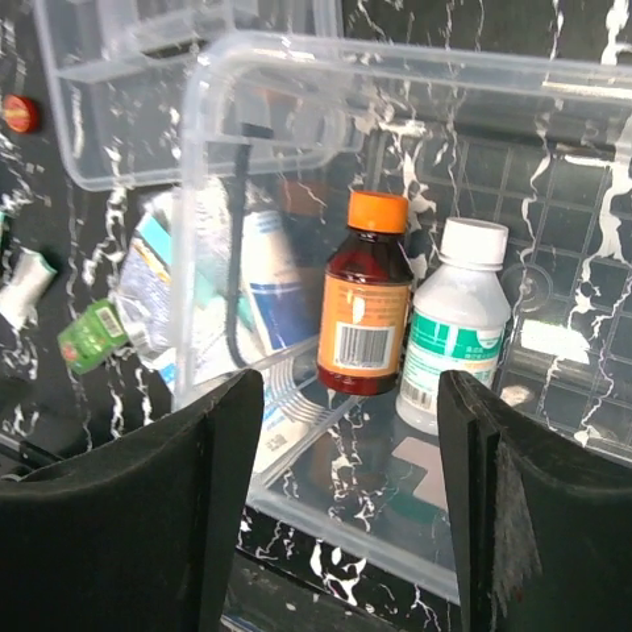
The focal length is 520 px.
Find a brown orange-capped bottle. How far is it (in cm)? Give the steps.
Position in the image: (368, 310)
Edges: (352, 394), (381, 194)
Size in pixels = sqrt((381 - 352)^2 + (394 - 194)^2) = 202 px
Real size ≈ 9.9 cm
Depth = focal length * real size / size in pixels = 520 * 9.9 / 202 = 25.5 cm
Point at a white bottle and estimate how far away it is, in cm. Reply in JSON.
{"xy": [456, 329], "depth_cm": 22.9}
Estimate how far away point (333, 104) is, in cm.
23.3
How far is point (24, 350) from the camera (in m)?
0.450
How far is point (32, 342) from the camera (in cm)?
44.2
